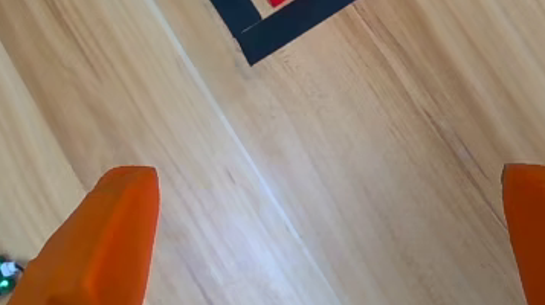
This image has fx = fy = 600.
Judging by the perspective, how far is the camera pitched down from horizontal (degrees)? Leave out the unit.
80

